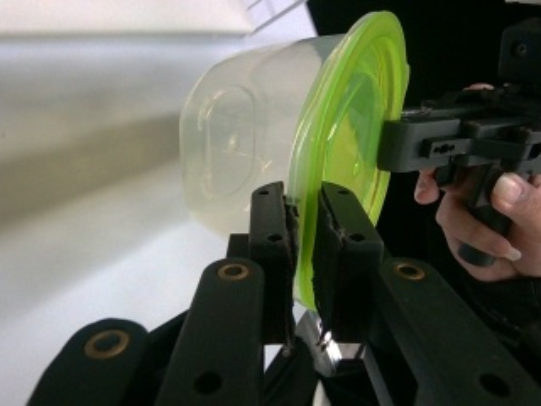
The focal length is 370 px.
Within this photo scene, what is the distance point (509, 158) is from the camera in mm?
172

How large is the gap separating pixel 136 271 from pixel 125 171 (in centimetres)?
6.2

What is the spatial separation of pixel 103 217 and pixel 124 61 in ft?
0.358

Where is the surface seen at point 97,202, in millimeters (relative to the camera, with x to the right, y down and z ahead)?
(-99, 0, 207)

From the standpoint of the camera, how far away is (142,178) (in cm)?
23.5

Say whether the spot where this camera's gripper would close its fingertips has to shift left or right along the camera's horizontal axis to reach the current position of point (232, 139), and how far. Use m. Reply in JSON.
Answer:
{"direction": "left", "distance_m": 0.025}

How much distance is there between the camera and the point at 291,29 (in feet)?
1.512

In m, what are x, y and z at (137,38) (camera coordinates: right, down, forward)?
(-0.089, -0.111, 0.244)

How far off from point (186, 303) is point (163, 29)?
0.192 meters

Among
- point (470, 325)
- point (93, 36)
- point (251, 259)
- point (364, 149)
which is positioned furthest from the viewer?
point (93, 36)

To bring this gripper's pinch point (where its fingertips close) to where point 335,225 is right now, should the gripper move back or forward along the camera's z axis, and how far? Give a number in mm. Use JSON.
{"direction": "back", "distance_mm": 28}

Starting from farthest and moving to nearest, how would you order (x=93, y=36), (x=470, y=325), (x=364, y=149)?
(x=93, y=36) → (x=364, y=149) → (x=470, y=325)

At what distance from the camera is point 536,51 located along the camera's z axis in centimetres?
20.0

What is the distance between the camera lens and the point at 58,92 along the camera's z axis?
203 millimetres

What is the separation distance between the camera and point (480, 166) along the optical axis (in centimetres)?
20.2

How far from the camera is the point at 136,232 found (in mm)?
223

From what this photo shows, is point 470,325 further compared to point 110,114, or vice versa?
point 110,114

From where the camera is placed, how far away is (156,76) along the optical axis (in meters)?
0.263

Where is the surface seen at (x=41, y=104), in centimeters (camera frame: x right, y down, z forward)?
(-12.3, -5.3, 19.4)

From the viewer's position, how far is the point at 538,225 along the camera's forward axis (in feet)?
0.695

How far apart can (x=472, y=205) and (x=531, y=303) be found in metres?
0.114

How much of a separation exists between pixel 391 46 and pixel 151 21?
0.177 metres

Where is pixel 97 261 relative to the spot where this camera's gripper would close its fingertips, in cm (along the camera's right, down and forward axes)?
(-10.3, 2.4, 8.5)

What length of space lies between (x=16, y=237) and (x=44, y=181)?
32mm

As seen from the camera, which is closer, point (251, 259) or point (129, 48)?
point (251, 259)

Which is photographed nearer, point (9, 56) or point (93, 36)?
point (9, 56)

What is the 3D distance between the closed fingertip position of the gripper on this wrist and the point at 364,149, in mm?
79
